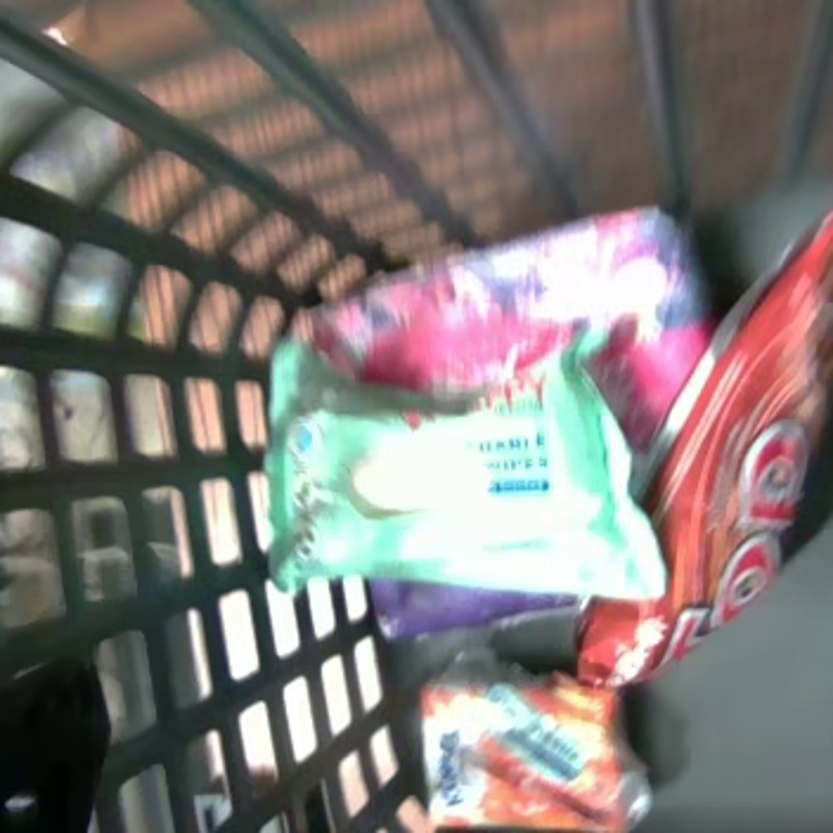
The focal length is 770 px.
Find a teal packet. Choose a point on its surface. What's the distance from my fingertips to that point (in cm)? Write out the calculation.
Where the fingertips would meet: pixel (461, 699), depth ≈ 9.5 cm
Teal packet: pixel (434, 488), depth ≈ 21.8 cm
Forward = object depth - fingertip depth = 21.8 - 9.5 = 12.3 cm
Right of the fingertips ≈ -0.9 cm
Down from the fingertips ≈ -1.7 cm
Distance = sqrt(forward^2 + right^2 + down^2) = sqrt(12.3^2 + (-0.9)^2 + (-1.7)^2) = 12.4 cm
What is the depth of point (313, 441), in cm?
22.9
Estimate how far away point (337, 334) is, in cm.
26.0
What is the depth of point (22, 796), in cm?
8.2
